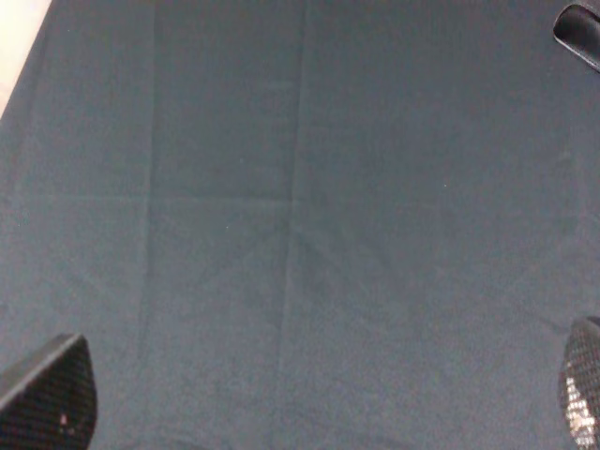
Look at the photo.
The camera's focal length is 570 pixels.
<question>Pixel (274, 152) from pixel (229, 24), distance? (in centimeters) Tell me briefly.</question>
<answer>The distance separating pixel (274, 152) and pixel (229, 24) is roughly 13.7 centimeters.</answer>
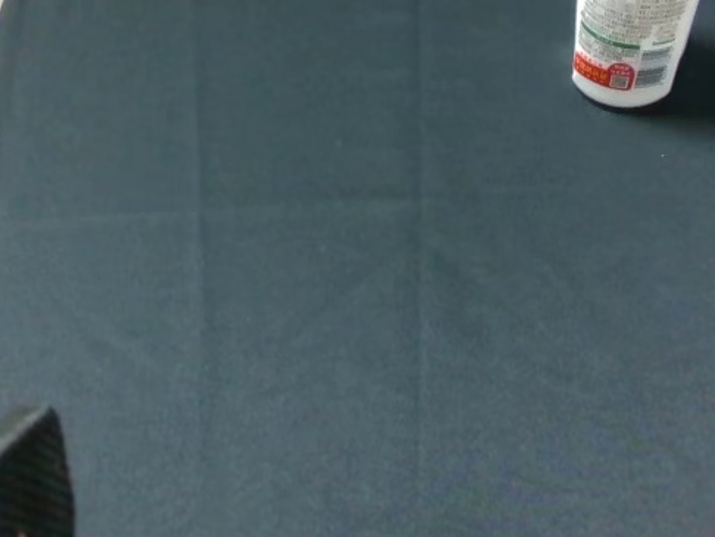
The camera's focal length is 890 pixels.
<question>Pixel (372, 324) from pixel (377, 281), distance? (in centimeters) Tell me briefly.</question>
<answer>The distance separating pixel (372, 324) and pixel (377, 281) is roughly 2.0 centimeters.</answer>
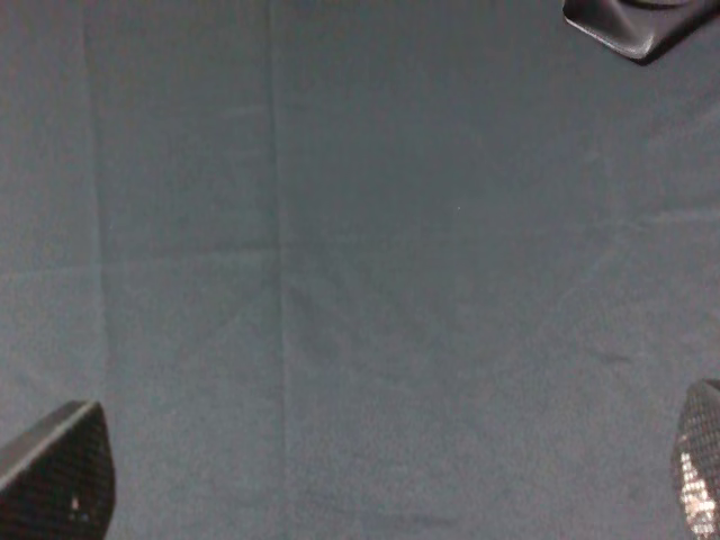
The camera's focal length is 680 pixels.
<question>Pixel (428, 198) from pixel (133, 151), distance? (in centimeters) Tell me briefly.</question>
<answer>The distance separating pixel (428, 198) and pixel (133, 151) is roughly 18.3 centimeters.</answer>
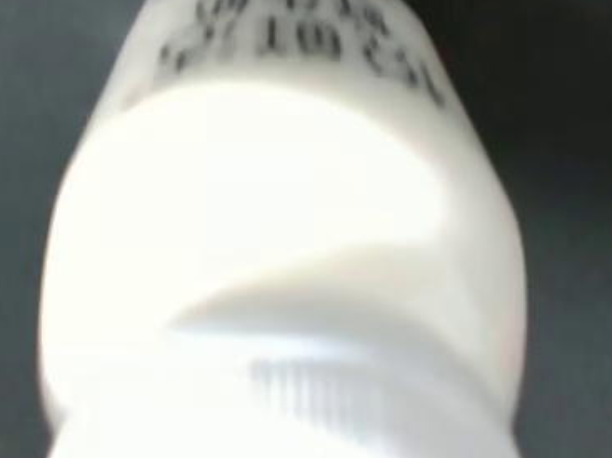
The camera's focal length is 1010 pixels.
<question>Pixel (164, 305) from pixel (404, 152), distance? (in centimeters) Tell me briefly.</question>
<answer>The distance separating pixel (164, 305) and pixel (404, 152) is roughly 2.9 centimeters.</answer>
